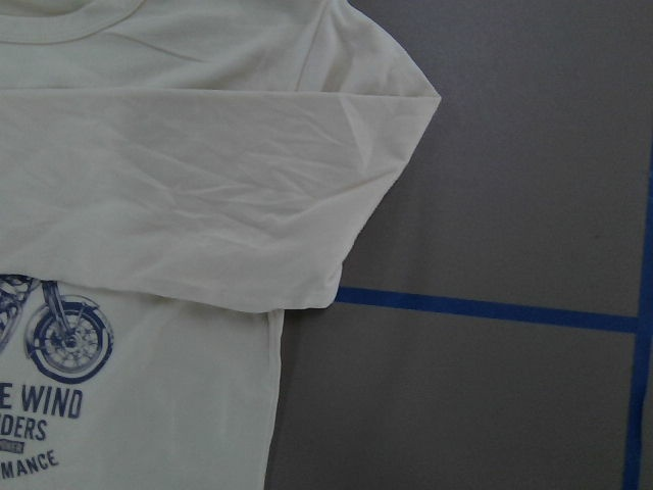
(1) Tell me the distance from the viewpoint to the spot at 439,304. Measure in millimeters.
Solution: 292 millimeters.
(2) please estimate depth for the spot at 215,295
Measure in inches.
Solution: 11.0 inches.
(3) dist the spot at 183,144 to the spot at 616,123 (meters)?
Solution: 0.274 meters.
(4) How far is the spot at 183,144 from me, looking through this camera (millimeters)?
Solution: 298 millimeters.
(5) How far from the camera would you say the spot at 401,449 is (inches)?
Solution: 11.3 inches.
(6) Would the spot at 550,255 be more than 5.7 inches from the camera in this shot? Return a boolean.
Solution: True
